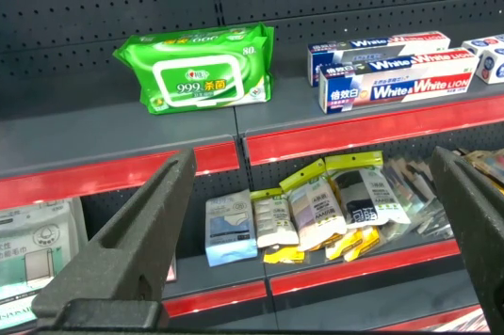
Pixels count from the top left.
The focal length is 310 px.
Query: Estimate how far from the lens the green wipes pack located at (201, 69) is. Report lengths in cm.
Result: 42.1 cm, roughly.
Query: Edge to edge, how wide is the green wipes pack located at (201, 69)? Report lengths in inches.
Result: 4.3 in
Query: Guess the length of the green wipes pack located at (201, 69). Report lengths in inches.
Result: Maybe 7.2 in.
